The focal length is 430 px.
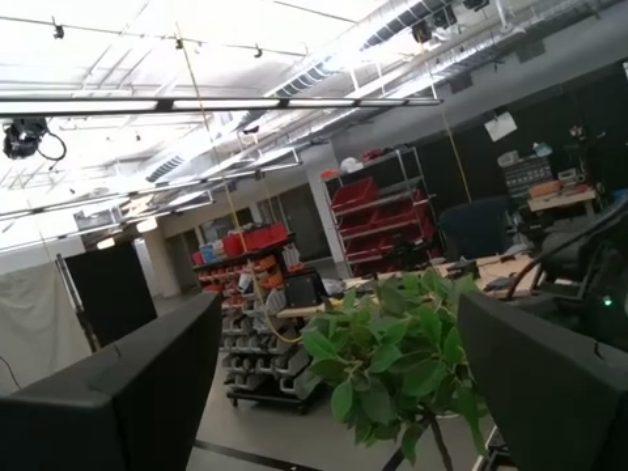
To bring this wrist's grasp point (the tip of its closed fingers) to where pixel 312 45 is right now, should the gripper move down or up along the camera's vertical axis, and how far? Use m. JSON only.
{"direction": "up", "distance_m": 2.091}

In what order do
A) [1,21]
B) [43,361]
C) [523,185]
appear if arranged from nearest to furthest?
[1,21] → [43,361] → [523,185]

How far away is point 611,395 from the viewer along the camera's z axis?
6.1cm

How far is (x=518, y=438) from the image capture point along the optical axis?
0.083m

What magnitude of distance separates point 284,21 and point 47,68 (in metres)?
2.068

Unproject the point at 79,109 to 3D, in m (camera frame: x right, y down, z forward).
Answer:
(-1.497, -0.804, 2.652)

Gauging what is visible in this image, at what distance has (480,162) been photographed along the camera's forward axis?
16.432ft

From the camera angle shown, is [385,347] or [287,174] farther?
[287,174]

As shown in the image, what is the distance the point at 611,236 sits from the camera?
458mm

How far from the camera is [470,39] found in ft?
15.600

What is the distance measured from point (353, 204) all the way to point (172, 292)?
8.085 feet

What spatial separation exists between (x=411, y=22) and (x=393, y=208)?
200.5 centimetres

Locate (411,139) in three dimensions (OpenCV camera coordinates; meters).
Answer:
(1.248, -1.233, 5.475)

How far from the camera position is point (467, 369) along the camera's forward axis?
0.374 meters

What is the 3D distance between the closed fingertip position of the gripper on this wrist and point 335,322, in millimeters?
312

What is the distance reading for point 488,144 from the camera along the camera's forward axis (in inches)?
194.73

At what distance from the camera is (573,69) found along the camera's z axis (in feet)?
14.287

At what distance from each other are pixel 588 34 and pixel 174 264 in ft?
16.791

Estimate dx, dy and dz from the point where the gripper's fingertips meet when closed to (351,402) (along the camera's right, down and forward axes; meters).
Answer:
(0.025, 0.125, 0.256)

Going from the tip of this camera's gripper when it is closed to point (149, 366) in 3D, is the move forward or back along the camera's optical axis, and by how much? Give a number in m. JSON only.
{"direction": "back", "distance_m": 0.042}

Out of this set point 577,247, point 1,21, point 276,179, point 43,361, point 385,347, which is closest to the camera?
point 385,347

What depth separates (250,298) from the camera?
351.4cm

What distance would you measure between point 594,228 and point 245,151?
17.276 ft

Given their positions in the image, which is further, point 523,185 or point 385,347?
point 523,185

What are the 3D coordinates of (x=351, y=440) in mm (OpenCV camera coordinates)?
(249, 1378, 2828)

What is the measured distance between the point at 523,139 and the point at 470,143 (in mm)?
590
